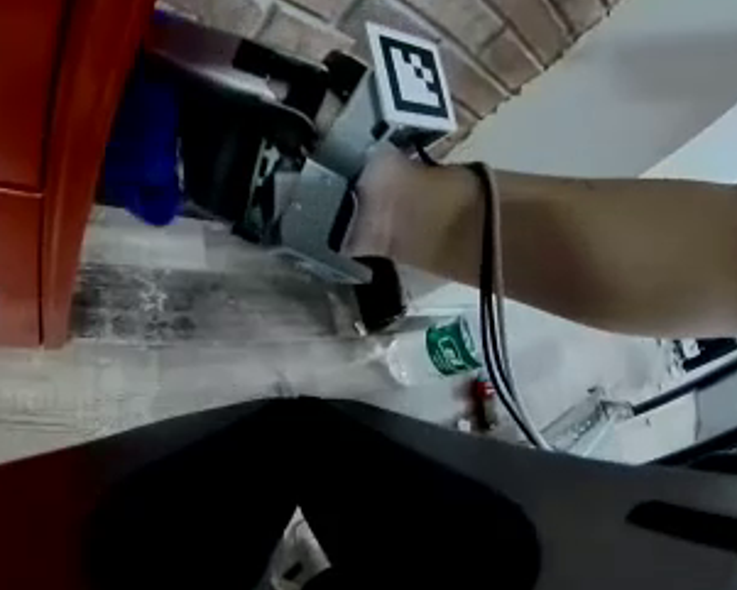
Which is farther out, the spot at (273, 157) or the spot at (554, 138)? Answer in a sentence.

For the spot at (273, 157) versus the spot at (554, 138), the deeper object is the spot at (554, 138).

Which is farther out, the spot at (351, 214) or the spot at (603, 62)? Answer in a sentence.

For the spot at (351, 214) versus the spot at (603, 62), the deeper object is the spot at (603, 62).

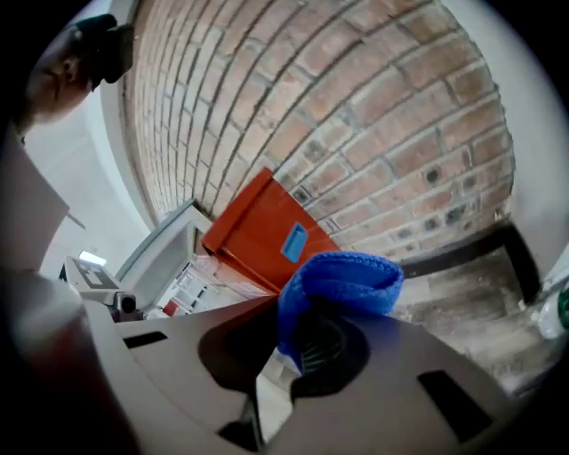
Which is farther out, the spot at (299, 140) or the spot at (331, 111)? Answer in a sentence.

For the spot at (299, 140) versus the spot at (331, 111), the deeper object is the spot at (299, 140).

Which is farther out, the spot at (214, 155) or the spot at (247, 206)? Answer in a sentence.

For the spot at (214, 155) versus the spot at (247, 206), the deeper object is the spot at (214, 155).

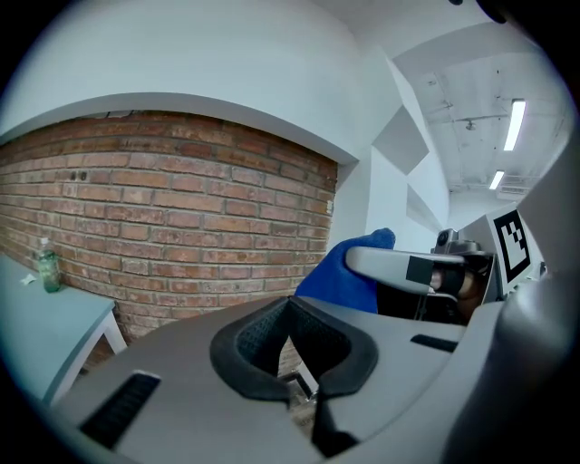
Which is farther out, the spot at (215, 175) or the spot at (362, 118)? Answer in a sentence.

For the spot at (215, 175) versus the spot at (362, 118), the deeper object is the spot at (362, 118).

